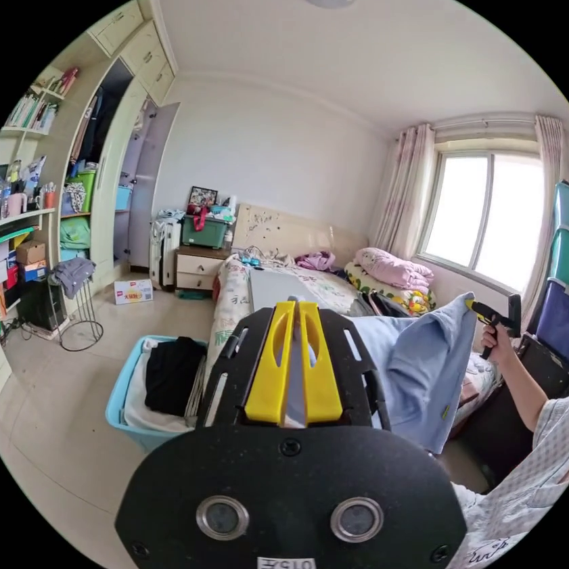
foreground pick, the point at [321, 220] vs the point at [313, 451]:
The point at [313, 451]
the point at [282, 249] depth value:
2.47 metres
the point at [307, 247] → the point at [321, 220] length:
0.45 metres
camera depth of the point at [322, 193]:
2.41 metres
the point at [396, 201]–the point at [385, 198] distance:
0.28 metres
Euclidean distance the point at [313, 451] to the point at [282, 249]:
2.48 metres
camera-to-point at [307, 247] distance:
2.56 metres
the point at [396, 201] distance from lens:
2.14 metres
